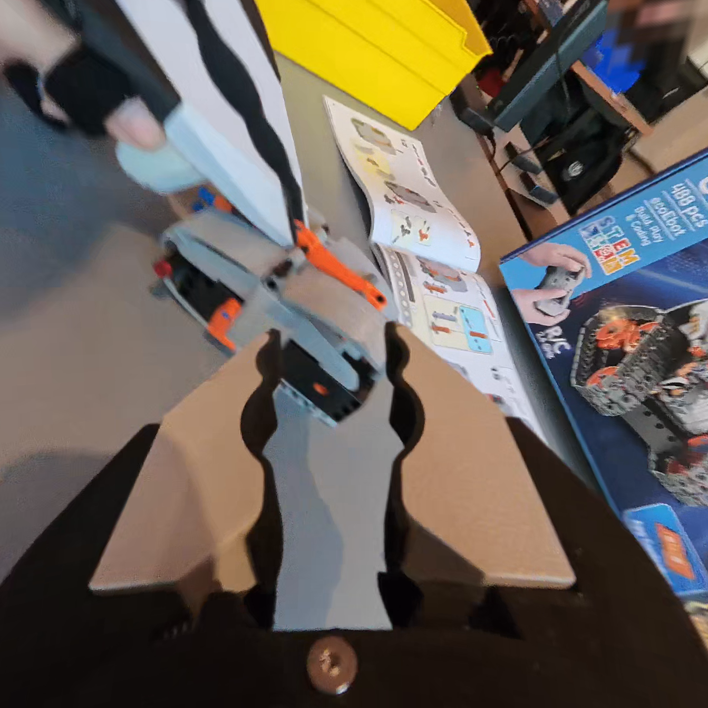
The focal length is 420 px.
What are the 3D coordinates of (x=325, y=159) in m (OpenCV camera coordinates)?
(-0.025, -0.160, 0.357)

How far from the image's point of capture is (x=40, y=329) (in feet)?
0.55

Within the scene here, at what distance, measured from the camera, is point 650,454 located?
0.976 feet

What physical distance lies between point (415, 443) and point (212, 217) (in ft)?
0.48

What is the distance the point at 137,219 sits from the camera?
0.728 feet

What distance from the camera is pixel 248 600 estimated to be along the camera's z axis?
161mm

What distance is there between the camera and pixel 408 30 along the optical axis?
0.39 meters

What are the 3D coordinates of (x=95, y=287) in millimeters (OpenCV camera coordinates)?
(-118, -30, 190)

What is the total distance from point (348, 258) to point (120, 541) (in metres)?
0.16

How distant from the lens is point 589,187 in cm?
244.5

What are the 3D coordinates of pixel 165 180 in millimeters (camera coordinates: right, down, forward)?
(-81, -74, 181)

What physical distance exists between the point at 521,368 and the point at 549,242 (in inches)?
4.32

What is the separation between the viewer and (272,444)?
202 millimetres

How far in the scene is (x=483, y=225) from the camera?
0.48m

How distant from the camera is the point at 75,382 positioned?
0.542ft

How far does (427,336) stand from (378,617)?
0.598 feet
